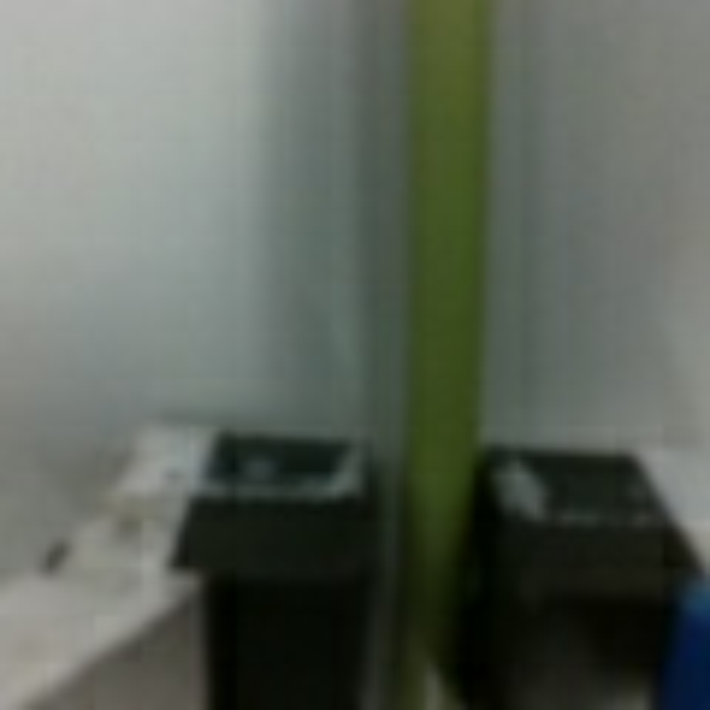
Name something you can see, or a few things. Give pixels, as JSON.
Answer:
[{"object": "stem", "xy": [446, 298]}]

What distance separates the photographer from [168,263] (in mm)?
64
